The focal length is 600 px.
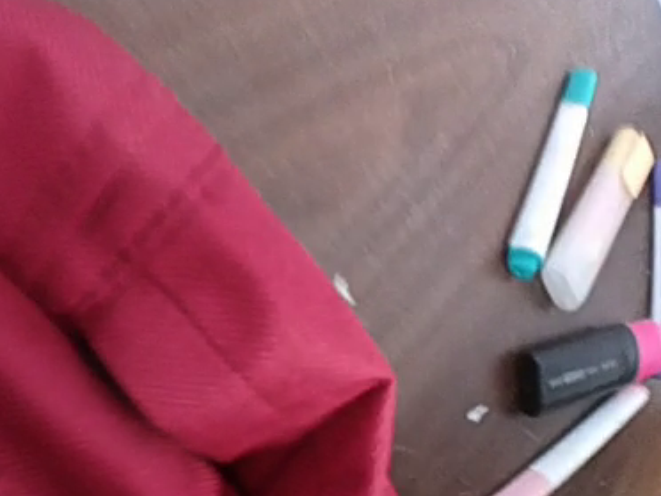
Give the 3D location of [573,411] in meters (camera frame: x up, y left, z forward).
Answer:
(-0.064, -0.102, 0.229)

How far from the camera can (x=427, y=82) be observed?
203 mm

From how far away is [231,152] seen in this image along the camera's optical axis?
15.3cm

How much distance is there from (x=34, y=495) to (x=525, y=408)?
170mm

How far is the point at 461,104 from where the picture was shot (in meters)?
0.212

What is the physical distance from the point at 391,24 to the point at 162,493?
166mm

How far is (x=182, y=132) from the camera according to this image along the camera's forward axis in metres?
0.101

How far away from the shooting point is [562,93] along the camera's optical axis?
260mm

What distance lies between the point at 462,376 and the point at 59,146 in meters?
0.147

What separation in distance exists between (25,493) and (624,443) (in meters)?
0.263

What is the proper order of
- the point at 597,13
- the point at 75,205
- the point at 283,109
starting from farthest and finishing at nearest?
the point at 597,13, the point at 283,109, the point at 75,205

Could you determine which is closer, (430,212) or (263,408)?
(263,408)

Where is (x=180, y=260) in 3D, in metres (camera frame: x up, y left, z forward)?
(-0.002, 0.025, 0.098)

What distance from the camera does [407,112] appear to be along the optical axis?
7.66 inches

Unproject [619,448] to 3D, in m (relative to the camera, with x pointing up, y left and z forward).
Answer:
(-0.090, -0.140, 0.253)

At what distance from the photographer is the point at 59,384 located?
0.301ft

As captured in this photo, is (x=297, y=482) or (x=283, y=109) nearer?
(x=297, y=482)

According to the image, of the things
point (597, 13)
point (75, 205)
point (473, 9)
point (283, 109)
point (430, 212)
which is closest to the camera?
point (75, 205)

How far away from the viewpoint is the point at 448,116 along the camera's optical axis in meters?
0.207

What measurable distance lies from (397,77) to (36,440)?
0.156 m

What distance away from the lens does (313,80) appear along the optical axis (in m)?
0.173

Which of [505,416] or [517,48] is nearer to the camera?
[505,416]

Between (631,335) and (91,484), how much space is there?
227mm
